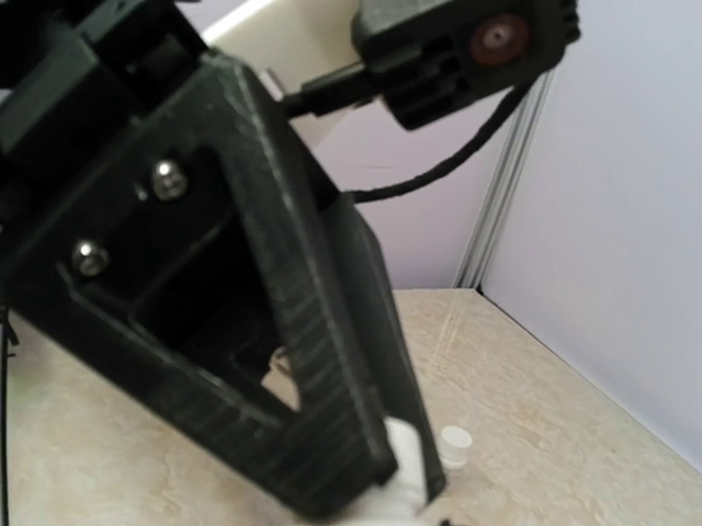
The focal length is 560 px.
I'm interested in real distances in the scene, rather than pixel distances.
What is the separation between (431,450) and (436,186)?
2.628ft

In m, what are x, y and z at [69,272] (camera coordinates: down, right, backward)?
(0.002, -0.052, -0.099)

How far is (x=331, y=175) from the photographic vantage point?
30.41 inches

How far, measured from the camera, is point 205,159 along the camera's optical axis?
3.85 inches

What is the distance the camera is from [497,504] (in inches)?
18.93

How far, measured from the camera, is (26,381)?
0.464 metres

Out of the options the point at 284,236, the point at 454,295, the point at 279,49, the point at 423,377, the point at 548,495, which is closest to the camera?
the point at 284,236

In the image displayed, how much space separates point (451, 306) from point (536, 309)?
0.480 ft

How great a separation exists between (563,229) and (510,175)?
5.45 inches

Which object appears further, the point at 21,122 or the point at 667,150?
the point at 667,150

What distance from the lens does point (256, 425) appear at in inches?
3.23

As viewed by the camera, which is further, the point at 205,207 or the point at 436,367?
the point at 436,367

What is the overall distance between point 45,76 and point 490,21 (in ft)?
0.318

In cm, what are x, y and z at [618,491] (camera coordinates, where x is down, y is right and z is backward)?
(24.1, 28.8, -53.2)

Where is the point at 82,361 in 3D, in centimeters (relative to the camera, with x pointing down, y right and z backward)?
(1.7, -4.7, -9.3)

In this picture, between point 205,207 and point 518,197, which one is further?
point 518,197

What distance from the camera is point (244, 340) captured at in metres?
0.136

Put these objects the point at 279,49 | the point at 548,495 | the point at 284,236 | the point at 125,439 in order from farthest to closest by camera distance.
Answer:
the point at 548,495
the point at 125,439
the point at 279,49
the point at 284,236

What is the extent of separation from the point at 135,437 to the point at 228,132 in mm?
420

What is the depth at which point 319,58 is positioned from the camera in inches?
5.52

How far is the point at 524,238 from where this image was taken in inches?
35.53

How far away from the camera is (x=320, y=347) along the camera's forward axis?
0.083 m
